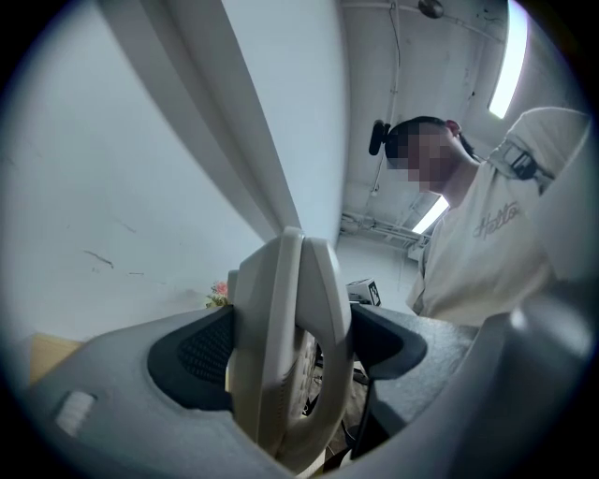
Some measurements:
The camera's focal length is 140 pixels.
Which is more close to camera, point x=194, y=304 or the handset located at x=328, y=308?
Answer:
the handset located at x=328, y=308
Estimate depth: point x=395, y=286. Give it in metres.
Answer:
about 2.972 metres
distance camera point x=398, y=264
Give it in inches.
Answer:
about 125.1 inches
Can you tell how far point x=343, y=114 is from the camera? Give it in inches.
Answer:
about 41.9 inches
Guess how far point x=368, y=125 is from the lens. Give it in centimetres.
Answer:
about 151.6 centimetres
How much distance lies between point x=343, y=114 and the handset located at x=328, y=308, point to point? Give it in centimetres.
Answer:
about 162.2 centimetres
